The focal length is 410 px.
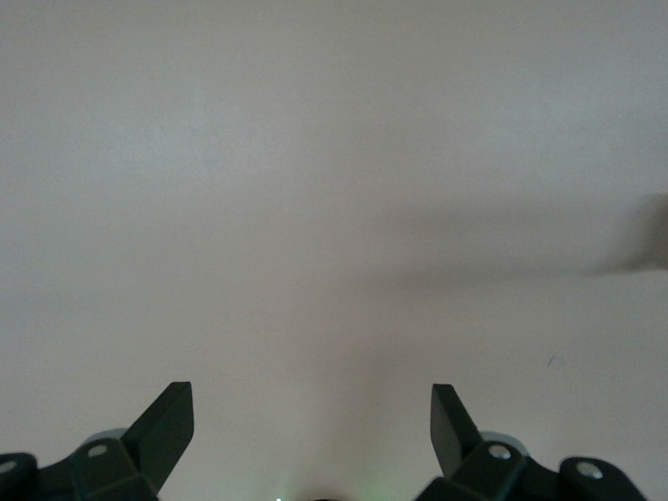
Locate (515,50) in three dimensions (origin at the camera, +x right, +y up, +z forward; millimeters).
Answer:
(251, 289, 567)

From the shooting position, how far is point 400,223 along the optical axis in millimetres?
611

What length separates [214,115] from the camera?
573 millimetres

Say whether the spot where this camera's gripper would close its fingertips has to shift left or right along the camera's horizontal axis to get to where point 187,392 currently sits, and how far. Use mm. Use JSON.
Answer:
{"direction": "left", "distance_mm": 44}

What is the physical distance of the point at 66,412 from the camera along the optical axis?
0.66 m

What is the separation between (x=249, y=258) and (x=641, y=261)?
0.61 metres

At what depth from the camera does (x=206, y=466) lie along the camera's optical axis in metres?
0.69

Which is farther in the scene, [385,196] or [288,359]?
[288,359]

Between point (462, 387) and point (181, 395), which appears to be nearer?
point (181, 395)

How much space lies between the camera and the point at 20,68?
55.4 cm

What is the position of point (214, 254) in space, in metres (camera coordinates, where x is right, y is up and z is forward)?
(-0.186, 0.001, 0.613)

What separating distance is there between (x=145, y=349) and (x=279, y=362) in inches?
8.40

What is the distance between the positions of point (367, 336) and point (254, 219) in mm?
255

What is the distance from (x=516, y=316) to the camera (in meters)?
0.65

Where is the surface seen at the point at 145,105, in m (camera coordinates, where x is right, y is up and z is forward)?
(-0.271, 0.211, 0.568)

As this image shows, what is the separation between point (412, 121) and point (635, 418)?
24.73 inches

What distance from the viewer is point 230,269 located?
618 mm

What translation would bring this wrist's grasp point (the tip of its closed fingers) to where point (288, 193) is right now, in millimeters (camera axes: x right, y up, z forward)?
(-61, 153, 434)

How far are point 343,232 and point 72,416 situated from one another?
0.54 metres

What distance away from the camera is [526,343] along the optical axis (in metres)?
0.66

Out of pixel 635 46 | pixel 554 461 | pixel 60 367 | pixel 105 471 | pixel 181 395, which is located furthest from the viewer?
pixel 554 461

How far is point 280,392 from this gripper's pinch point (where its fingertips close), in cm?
53.0

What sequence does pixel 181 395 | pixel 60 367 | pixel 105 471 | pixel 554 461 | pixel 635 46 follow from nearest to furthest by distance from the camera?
1. pixel 105 471
2. pixel 181 395
3. pixel 635 46
4. pixel 60 367
5. pixel 554 461

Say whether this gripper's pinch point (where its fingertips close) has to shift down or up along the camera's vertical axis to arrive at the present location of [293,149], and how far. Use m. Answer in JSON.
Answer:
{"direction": "up", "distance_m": 0.215}

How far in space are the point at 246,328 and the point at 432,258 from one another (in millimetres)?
310

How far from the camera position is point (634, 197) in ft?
2.01

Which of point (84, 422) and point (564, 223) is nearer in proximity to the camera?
point (564, 223)
